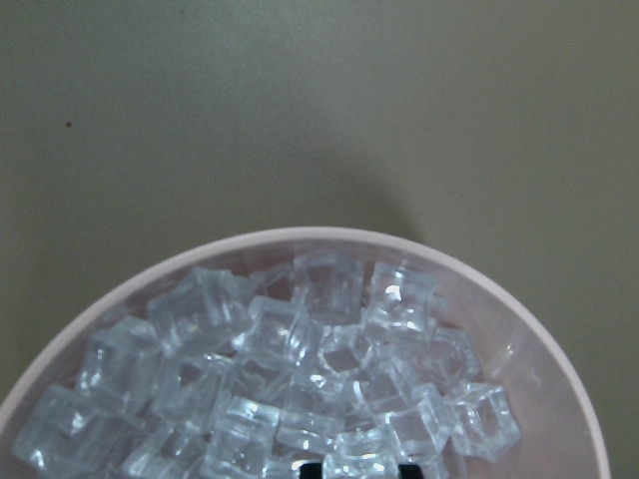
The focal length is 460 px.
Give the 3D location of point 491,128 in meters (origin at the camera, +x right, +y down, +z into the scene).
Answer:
(0.091, -0.058, 0.245)

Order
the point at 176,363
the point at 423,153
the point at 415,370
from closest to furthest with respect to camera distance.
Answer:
the point at 176,363 → the point at 415,370 → the point at 423,153

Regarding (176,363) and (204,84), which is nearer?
(176,363)

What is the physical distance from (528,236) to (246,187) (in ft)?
0.504

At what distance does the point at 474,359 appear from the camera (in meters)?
0.191

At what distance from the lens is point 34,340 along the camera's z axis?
217 mm

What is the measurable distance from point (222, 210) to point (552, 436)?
0.170m

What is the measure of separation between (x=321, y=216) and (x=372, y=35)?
95mm

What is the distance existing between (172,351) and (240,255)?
1.56 inches

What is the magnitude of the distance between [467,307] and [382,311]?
31 mm

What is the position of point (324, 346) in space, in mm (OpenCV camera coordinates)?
(2, 41, 172)

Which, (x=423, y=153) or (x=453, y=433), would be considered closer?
(x=453, y=433)

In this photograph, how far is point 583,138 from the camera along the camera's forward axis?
0.253 metres

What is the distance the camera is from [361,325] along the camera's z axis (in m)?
0.174

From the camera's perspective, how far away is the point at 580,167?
25.4cm

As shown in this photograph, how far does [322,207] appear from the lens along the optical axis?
234 mm

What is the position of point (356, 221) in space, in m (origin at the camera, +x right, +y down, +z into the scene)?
(0.019, -0.009, 0.237)

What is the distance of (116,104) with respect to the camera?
0.218m

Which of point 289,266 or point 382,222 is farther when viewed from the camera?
point 382,222

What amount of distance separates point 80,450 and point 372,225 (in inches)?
6.20

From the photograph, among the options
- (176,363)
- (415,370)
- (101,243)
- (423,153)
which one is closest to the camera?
(176,363)

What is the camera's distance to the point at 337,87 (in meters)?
0.232

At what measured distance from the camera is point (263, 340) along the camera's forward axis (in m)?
0.165
